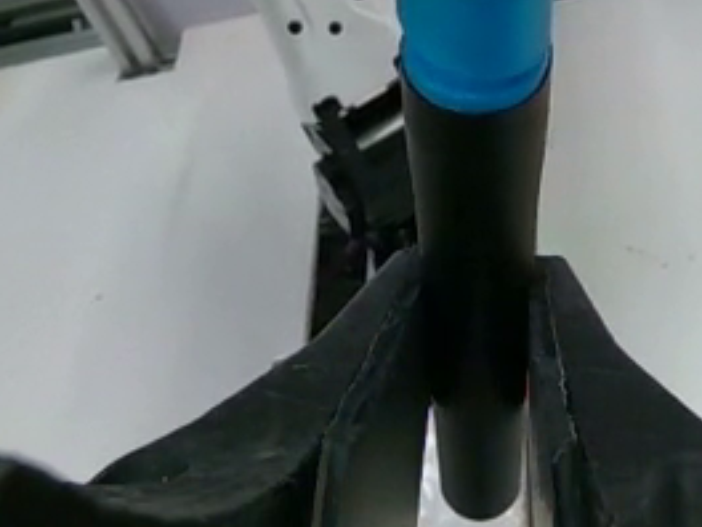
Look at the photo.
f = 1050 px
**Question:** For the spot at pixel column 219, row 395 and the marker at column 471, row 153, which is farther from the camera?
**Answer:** The spot at pixel column 219, row 395.

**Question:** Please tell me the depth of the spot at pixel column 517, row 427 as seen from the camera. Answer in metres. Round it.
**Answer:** Approx. 0.15 m.

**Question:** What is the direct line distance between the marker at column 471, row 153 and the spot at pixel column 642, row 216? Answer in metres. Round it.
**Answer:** Approx. 0.53 m.

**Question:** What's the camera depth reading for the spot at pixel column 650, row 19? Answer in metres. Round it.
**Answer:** Approx. 0.72 m.

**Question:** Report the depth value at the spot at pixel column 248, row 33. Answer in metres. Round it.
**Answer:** Approx. 0.87 m.

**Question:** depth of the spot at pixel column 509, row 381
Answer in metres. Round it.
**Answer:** Approx. 0.15 m.

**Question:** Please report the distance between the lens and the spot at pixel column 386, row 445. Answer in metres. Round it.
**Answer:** Approx. 0.10 m.

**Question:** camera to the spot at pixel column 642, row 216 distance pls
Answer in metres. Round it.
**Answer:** Approx. 0.61 m.

